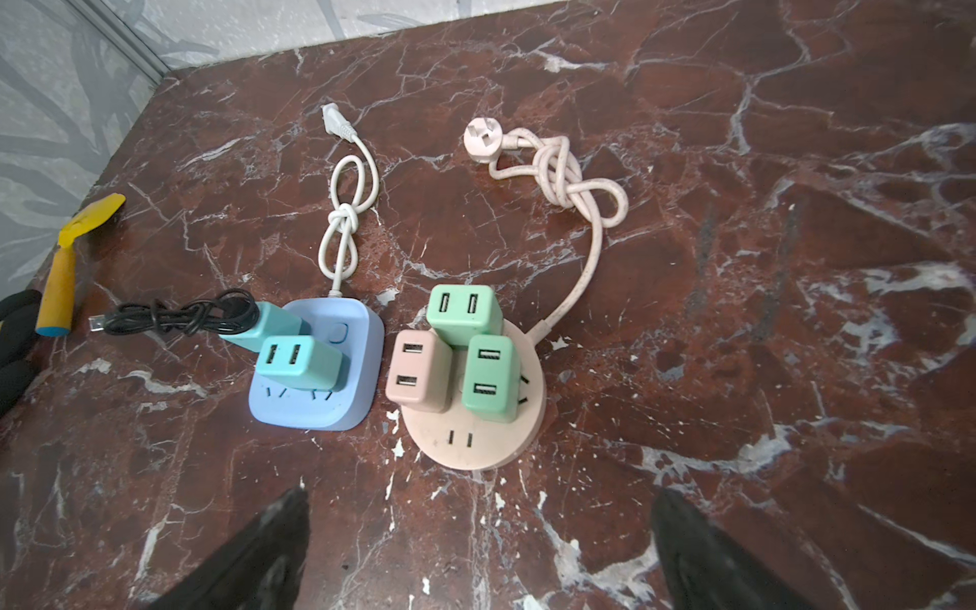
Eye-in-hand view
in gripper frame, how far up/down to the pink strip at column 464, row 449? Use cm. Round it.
down by 9
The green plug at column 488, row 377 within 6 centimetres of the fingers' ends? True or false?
False
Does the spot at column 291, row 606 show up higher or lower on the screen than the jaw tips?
Lower
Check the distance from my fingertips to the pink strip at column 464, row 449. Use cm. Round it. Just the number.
13
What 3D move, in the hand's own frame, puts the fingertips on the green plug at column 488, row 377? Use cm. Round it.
right by 1; down by 3; forward by 9
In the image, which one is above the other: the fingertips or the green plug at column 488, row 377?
The green plug at column 488, row 377
